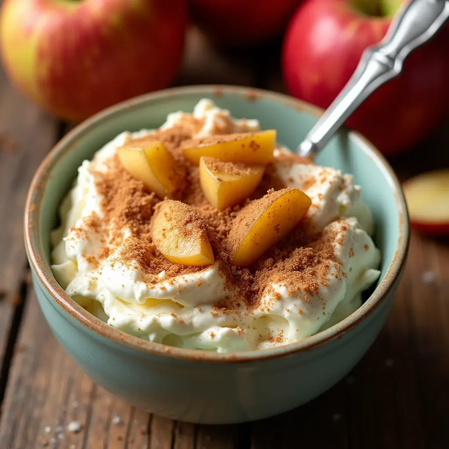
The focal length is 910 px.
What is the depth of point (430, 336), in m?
0.381
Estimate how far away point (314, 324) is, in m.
0.303
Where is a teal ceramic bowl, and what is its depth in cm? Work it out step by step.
Position in the image: (205, 369)
Edge pixels: (33, 269), (396, 283)
Span in pixels = √((396 − 33)² + (283 − 269)²) = 363 px
True span ≈ 12.5 cm
Depth = focal length × true span ÷ span in pixels = 910 × 12.5 ÷ 363 = 31.3 cm
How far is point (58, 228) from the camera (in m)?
0.356
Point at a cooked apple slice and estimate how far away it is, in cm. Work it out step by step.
Position in the image: (233, 147)
Edge pixels: (182, 150), (276, 145)
Span in pixels = √((276 − 182)² + (150 − 145)²) = 94 px
True span ≈ 3.5 cm
Depth = focal length × true span ÷ span in pixels = 910 × 3.5 ÷ 94 = 33.9 cm
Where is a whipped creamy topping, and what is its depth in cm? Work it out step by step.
Position in the image: (208, 285)
Edge pixels: (54, 261), (377, 263)
Span in pixels = √((377 − 54)² + (263 − 261)²) = 323 px
True span ≈ 11.1 cm
Depth = focal length × true span ÷ span in pixels = 910 × 11.1 ÷ 323 = 31.3 cm
